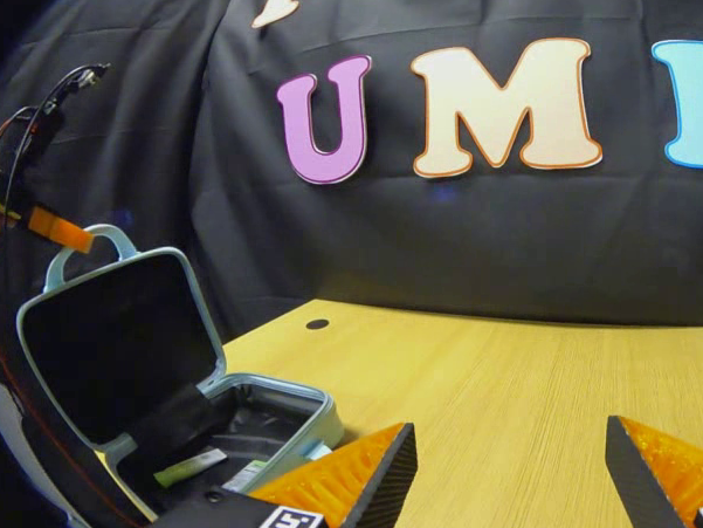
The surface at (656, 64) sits 16 inches from the camera.
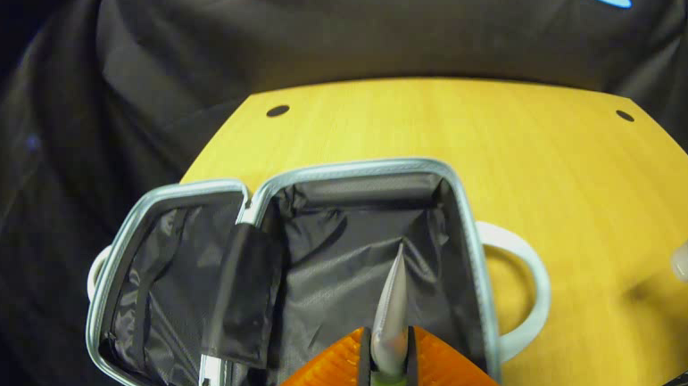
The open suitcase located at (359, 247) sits 12 inches from the camera.
